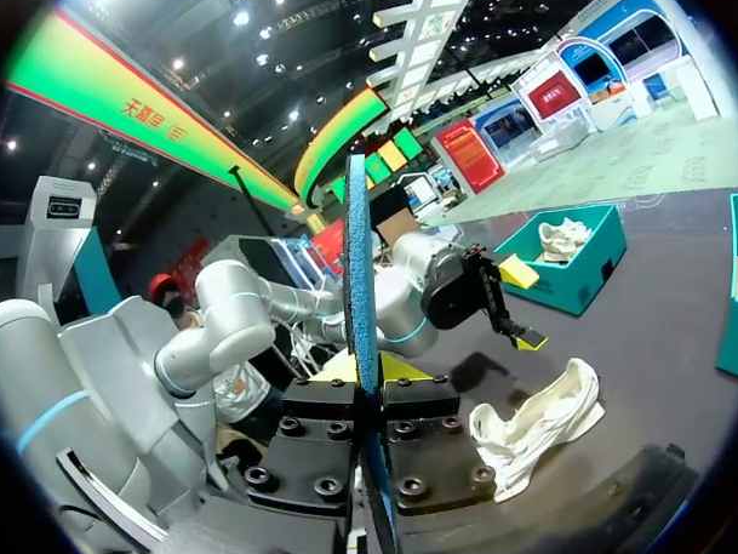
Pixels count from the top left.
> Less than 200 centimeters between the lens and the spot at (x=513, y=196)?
no
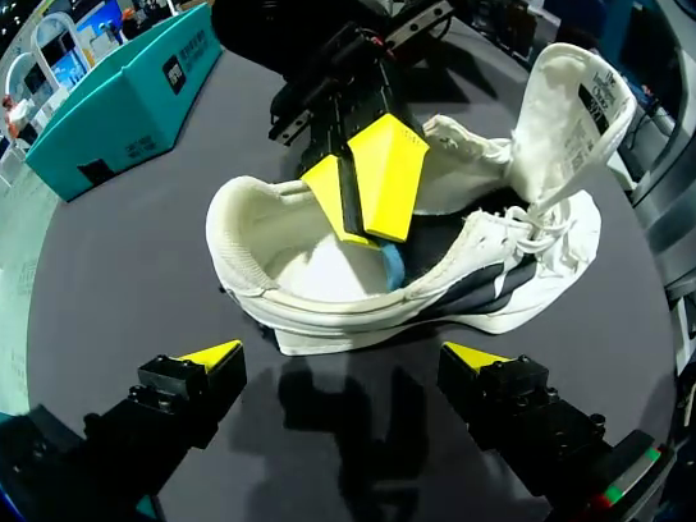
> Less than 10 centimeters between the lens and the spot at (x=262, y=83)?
no
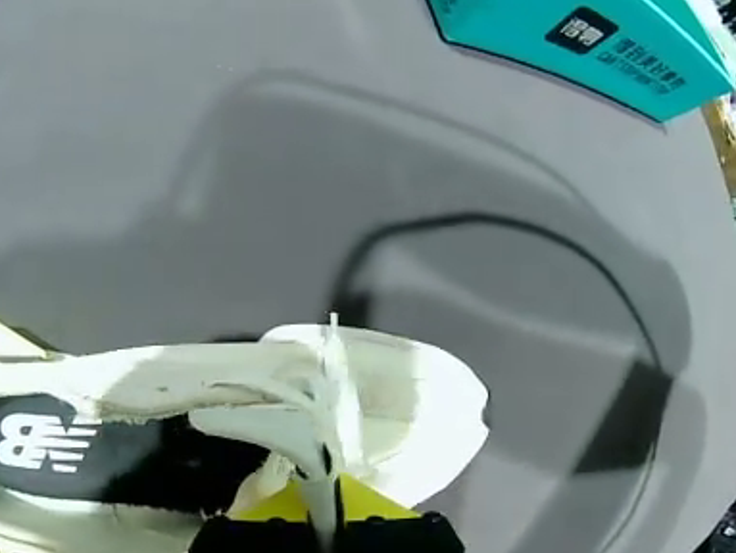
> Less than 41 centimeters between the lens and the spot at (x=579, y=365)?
yes
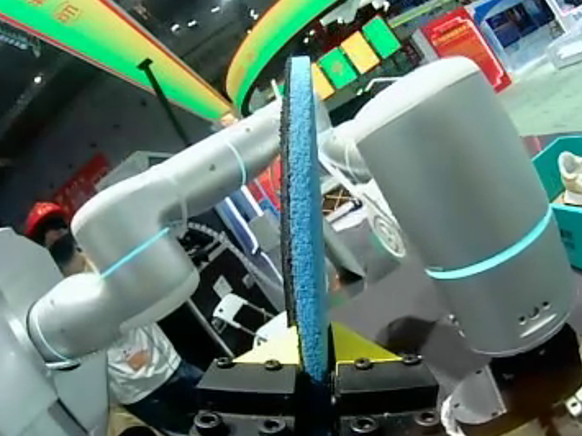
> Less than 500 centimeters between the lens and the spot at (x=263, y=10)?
no
